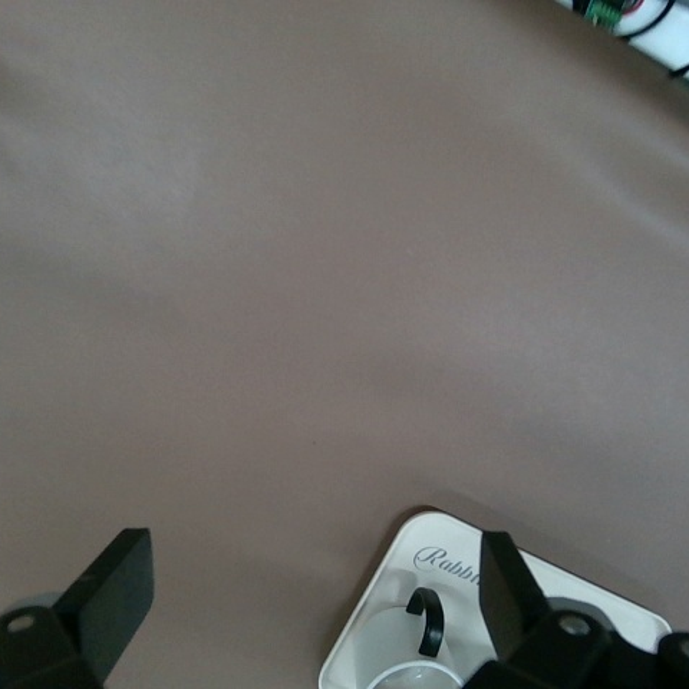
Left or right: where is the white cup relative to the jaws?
right

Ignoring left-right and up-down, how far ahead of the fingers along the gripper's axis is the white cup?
~0.277 m

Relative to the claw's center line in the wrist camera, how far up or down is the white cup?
down 0.211 m

